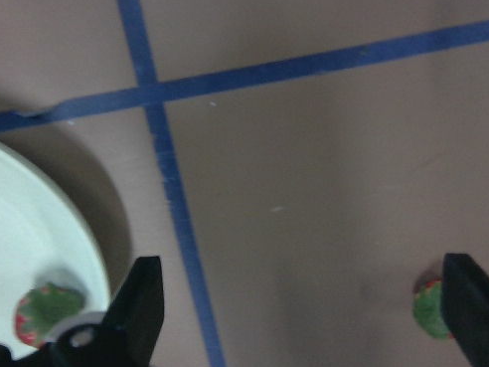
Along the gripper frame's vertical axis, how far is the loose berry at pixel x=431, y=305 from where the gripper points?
down 2.4 in
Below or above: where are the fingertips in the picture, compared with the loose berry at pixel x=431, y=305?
above
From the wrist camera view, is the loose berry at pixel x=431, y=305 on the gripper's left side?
no
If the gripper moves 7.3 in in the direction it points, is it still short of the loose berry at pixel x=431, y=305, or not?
no
